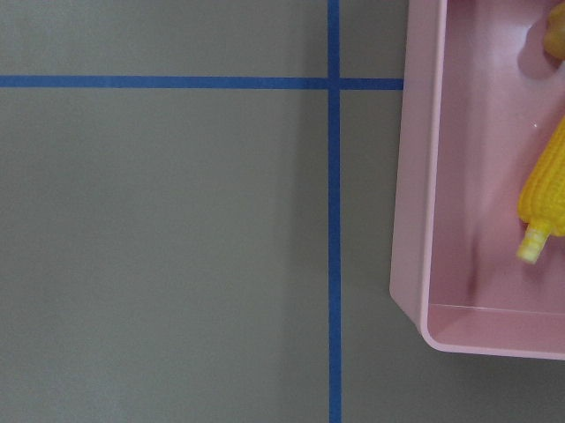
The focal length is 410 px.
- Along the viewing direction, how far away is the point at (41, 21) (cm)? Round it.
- ~34 centimetres
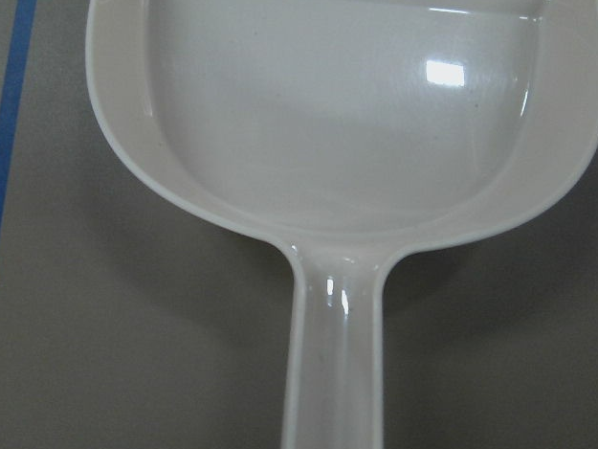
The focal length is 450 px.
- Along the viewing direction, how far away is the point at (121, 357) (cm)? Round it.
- ~21 centimetres
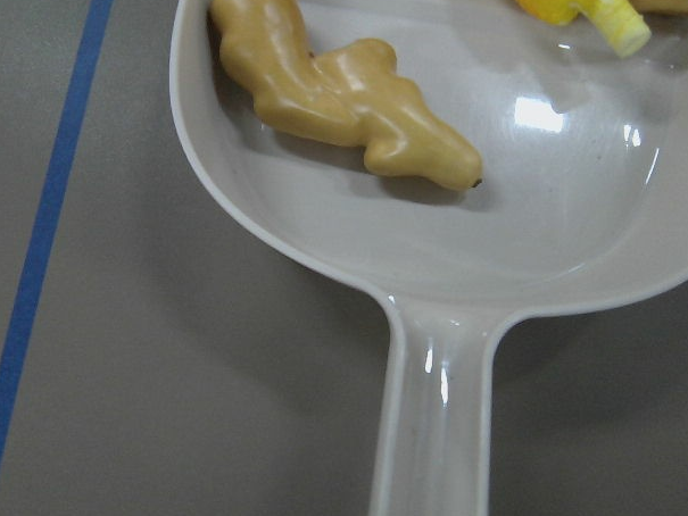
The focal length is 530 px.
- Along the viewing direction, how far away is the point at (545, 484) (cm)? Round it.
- ~21 centimetres
